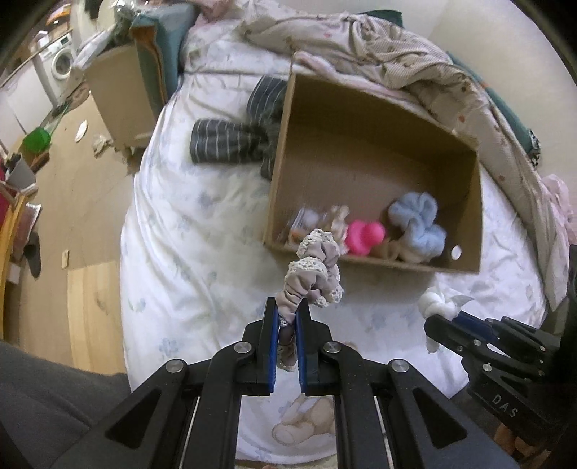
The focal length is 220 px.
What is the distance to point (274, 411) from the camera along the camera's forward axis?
195mm

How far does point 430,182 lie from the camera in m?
0.31

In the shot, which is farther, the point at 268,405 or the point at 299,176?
the point at 299,176

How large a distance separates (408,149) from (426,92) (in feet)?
1.74

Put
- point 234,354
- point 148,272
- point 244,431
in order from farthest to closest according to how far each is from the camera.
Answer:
point 148,272 → point 244,431 → point 234,354

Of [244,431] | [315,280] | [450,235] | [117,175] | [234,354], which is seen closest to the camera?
[234,354]

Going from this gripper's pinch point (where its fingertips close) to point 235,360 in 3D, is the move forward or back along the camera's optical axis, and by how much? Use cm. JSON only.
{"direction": "back", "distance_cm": 6.2}

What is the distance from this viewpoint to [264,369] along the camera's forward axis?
2.69 inches

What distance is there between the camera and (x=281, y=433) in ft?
0.61

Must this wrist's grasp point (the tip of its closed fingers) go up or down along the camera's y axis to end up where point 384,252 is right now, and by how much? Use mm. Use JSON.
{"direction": "up", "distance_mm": 26}

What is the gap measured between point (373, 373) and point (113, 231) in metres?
1.00

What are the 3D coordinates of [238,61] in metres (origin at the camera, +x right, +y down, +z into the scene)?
(-0.131, -0.508, 0.449)

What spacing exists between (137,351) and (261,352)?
0.22 metres

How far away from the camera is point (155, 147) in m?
0.30

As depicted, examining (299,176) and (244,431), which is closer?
(244,431)

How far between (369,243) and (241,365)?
0.755 feet

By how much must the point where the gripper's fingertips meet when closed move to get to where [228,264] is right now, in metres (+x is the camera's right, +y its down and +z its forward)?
(-0.067, -0.013, 0.123)

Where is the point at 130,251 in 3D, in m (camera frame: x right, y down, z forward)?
(-0.206, 0.008, 0.241)

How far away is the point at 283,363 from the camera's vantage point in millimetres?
113

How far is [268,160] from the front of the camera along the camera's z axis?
0.30 meters

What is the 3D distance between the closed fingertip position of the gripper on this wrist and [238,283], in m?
0.13

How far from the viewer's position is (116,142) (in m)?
0.72

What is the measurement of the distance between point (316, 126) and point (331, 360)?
300mm

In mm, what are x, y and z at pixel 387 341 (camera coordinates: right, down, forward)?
(131, 124, 249)

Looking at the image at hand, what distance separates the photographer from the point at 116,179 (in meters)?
0.80

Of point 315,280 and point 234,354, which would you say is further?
point 315,280

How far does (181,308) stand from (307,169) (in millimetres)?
237
